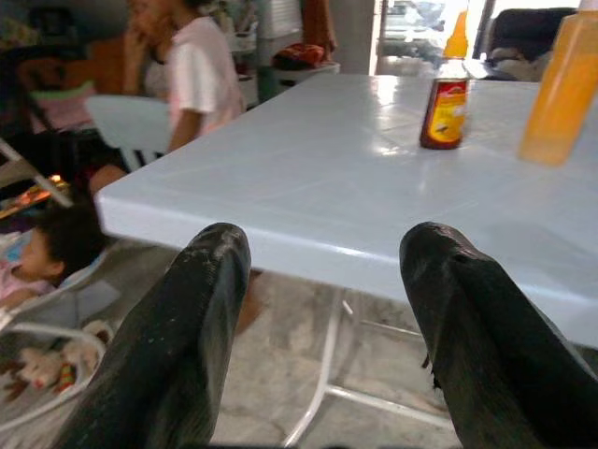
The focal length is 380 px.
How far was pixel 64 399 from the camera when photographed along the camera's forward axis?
0.94m

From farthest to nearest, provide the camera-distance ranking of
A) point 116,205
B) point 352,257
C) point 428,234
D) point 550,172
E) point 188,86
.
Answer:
point 188,86 → point 550,172 → point 116,205 → point 352,257 → point 428,234

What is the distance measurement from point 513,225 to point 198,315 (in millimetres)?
329

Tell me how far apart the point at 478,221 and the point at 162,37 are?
38.84 inches

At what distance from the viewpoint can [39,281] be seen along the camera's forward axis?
927mm

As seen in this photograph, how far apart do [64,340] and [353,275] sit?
3.371ft

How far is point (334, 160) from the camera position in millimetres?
458

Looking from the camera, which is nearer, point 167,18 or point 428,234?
point 428,234

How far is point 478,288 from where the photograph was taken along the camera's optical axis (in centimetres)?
6.7

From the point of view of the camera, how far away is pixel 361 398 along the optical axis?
2.774 ft

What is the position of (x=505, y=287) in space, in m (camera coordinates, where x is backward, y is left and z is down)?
(-0.068, -0.036, 0.011)

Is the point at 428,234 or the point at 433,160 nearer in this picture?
the point at 428,234

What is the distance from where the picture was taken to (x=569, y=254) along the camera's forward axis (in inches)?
11.34

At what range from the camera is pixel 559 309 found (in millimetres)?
250

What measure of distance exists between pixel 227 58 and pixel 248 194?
0.69 metres

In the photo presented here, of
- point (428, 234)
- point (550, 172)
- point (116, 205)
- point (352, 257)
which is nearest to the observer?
point (428, 234)

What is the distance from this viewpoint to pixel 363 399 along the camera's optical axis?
84.6 cm

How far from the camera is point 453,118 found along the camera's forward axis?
463 mm

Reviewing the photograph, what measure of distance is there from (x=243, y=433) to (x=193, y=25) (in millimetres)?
964

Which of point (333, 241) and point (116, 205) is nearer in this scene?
point (333, 241)

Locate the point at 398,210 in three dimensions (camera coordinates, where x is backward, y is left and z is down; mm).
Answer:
(-348, -87, -12)

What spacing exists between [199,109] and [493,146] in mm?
644

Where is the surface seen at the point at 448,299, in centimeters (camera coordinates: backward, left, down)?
(-7.4, -2.8, 1.5)
